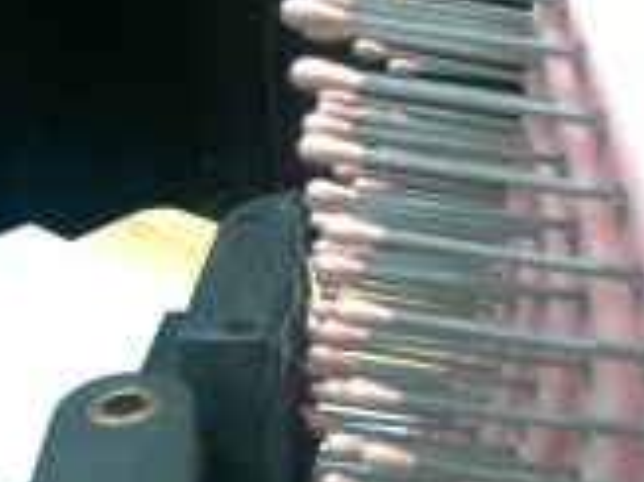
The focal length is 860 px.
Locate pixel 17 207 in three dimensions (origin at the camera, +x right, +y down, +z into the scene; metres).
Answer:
(-0.445, -0.050, 1.274)

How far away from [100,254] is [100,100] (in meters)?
0.877

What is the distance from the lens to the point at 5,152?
1.234m

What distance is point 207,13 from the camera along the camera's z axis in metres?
1.320

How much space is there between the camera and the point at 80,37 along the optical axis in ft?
4.149

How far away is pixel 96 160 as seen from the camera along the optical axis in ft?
4.429

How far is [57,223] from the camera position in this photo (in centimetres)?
133.3

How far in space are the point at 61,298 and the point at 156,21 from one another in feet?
3.196

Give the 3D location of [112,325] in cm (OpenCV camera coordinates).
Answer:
(-10.4, 4.2, 43.6)

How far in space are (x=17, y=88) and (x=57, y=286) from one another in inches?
32.81

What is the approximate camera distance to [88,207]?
4.478 ft

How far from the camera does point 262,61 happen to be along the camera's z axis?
1375 millimetres

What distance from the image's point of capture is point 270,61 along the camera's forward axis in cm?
137.8
